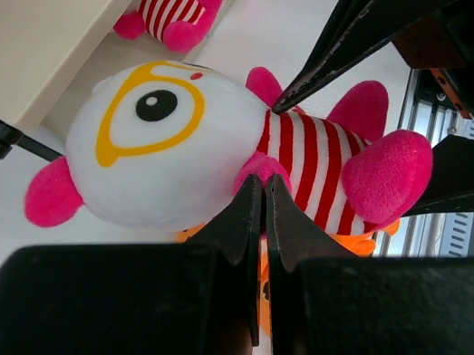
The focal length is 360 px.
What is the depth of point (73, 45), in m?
0.265
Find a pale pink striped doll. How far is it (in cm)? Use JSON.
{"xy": [168, 137], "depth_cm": 16.1}
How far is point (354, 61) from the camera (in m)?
0.162
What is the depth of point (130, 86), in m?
0.176
